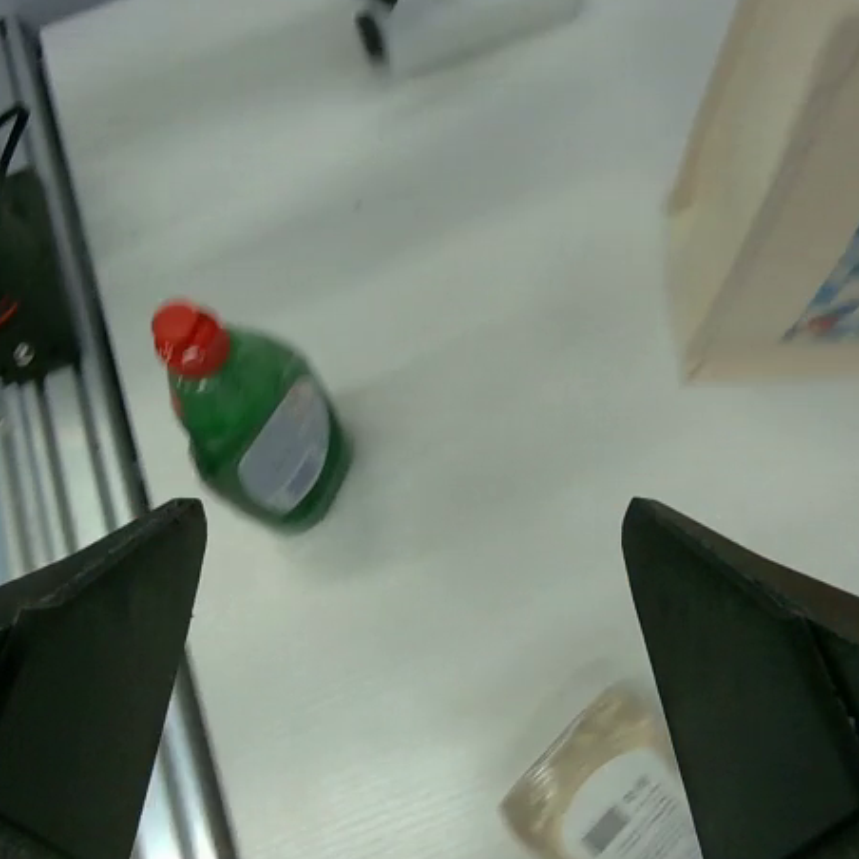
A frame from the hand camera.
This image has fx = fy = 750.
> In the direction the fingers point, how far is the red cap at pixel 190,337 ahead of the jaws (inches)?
That'd be 5.7 inches.
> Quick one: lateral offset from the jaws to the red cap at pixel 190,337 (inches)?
Just about 3.7 inches left.
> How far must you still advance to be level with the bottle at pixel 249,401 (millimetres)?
Still 152 millimetres.
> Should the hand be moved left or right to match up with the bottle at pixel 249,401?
The answer is left.
